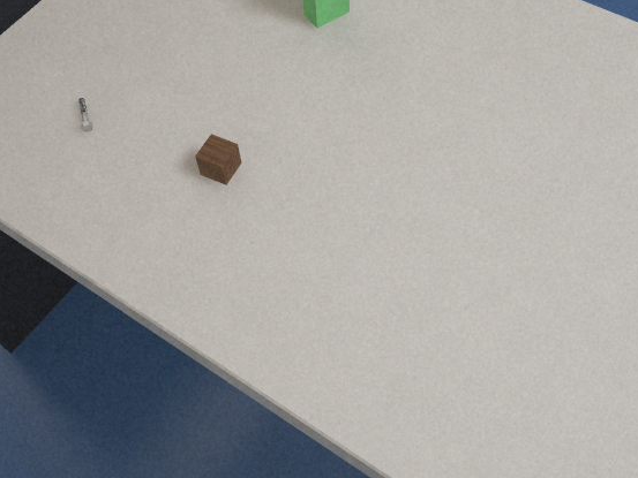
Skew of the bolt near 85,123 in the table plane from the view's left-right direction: 73°
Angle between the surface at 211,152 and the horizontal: 0°
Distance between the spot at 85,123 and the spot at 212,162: 14.4 centimetres
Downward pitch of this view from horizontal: 58°
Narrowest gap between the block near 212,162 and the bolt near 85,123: 12.0 centimetres
